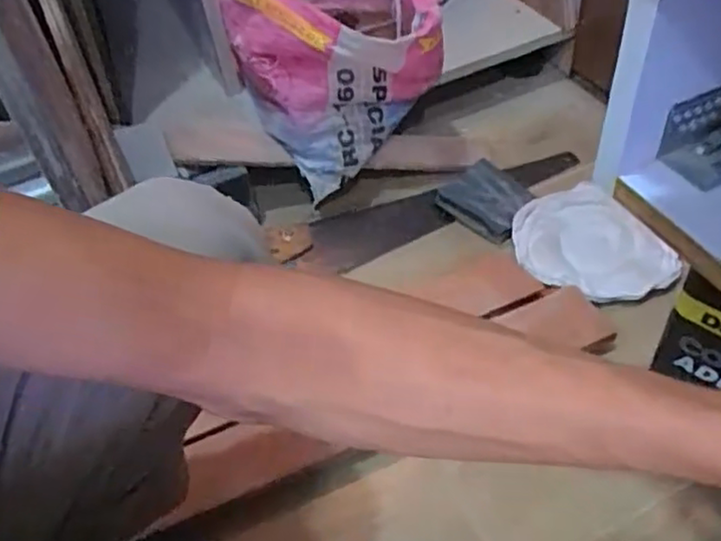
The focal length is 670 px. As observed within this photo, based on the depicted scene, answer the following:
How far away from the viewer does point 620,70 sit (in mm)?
429

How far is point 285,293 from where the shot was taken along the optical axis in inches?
11.60

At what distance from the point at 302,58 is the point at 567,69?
521mm

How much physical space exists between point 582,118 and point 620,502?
2.018ft

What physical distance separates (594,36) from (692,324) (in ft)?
2.135

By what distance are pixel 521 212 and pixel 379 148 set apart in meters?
0.218

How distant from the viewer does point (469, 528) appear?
63.6 cm

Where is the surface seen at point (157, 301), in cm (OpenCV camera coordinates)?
(-8.0, 1.2, 26.5)

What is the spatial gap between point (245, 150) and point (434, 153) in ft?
0.894

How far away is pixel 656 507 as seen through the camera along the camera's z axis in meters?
0.625

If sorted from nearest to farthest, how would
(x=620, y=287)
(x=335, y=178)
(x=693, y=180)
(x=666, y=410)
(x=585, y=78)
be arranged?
(x=666, y=410)
(x=693, y=180)
(x=620, y=287)
(x=335, y=178)
(x=585, y=78)

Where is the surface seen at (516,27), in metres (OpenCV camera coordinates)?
(0.256, -0.401, 1.072)

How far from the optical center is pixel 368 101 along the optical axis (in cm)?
87.2

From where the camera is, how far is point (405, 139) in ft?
3.131

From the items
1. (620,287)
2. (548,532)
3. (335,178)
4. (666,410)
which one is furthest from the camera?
(335,178)

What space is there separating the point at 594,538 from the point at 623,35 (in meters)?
0.441

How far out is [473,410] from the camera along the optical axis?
0.938 ft

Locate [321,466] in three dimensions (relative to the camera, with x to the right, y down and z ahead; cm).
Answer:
(-3.7, 18.5, 65.1)

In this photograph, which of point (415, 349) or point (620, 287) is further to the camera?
point (620, 287)

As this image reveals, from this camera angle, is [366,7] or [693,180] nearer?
[693,180]

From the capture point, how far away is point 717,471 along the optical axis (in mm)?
274

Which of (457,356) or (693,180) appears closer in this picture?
(457,356)

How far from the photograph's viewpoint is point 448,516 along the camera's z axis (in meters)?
0.644
